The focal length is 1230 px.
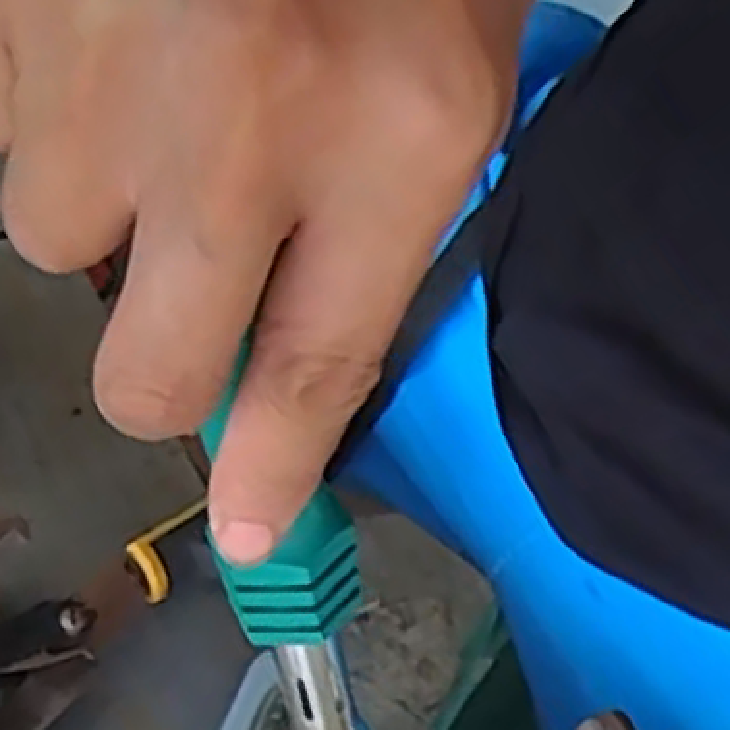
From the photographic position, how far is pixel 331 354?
0.639 ft

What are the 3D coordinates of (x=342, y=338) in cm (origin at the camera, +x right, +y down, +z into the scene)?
(-0.4, -0.4, 19.3)

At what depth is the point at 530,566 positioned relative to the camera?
0.491 m

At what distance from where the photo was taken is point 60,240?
0.193 metres

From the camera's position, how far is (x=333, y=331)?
7.56 inches

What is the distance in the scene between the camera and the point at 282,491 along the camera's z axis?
21.6 centimetres

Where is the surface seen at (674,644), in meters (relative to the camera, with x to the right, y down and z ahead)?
(0.109, 0.101, 0.455)

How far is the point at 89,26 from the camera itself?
0.523ft

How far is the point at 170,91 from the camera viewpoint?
0.163 m

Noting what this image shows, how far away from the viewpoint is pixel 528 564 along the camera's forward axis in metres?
0.490

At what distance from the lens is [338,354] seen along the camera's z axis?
0.195 meters

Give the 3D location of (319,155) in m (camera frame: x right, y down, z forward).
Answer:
(-0.007, -0.028, 0.169)
